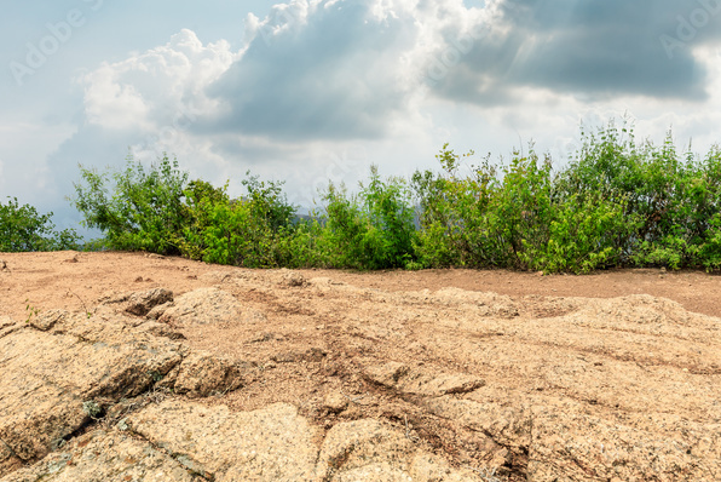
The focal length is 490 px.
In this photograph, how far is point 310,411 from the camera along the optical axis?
3.01 m

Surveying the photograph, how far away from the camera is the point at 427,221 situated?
37.8 ft

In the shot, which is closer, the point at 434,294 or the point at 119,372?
the point at 119,372

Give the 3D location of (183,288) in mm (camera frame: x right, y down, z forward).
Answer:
(-2476, 663, 7189)

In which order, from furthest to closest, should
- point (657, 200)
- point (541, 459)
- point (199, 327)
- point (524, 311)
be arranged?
1. point (657, 200)
2. point (524, 311)
3. point (199, 327)
4. point (541, 459)

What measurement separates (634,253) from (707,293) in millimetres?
2419

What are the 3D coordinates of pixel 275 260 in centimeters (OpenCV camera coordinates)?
(-218, 50, 1311)

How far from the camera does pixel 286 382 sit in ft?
11.2

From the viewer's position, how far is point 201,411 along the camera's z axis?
9.93ft

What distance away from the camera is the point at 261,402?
313cm

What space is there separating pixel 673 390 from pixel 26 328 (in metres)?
4.79

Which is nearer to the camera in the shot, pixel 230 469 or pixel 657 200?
pixel 230 469

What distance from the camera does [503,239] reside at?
10428 mm

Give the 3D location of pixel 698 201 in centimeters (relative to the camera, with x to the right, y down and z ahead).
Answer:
(688, -80, 934)

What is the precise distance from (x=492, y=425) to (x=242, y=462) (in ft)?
4.37

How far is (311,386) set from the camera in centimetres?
334

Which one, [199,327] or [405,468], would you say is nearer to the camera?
[405,468]

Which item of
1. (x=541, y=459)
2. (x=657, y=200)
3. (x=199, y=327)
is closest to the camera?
(x=541, y=459)

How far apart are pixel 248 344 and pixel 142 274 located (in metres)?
5.75

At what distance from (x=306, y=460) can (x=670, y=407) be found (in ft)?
7.10

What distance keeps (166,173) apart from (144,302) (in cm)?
990

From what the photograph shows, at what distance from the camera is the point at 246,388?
3.34 m

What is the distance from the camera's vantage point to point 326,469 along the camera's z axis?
246 cm
